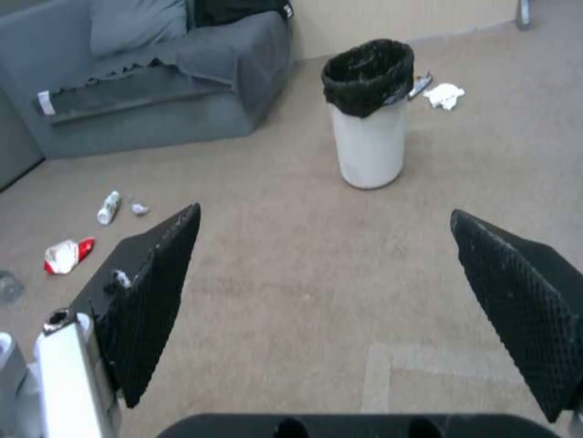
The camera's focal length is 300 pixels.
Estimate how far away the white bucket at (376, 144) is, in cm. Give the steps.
True size ≈ 19.0 cm
Opposite edges: (337, 147), (404, 142)
Size in pixels = √((404 - 337)² + (147 - 142)²) = 67 px
Distance from the camera = focal length × true size / size in pixels = 300 × 19.0 / 67 = 85.1 cm
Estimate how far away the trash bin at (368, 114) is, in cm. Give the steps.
True size ≈ 20.6 cm
Opposite edges: (331, 114), (406, 114)
Size in pixels = 406 - 331 = 75 px
Distance from the camera = focal length × true size / size in pixels = 300 × 20.6 / 75 = 82.4 cm
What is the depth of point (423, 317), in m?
0.593
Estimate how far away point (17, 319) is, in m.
0.900
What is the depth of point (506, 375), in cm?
49.2
